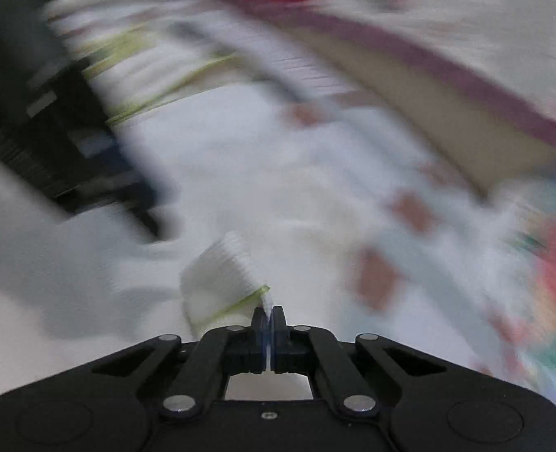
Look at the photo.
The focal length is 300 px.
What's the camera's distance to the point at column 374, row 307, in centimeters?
27.3 cm from the camera.
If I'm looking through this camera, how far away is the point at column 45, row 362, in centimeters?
Somewhere near 14.7 cm.
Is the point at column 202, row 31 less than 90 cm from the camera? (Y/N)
Y
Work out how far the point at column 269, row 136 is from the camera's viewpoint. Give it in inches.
Around 13.9 in.
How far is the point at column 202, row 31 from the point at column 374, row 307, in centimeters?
Roughly 54.5 cm in a straight line.
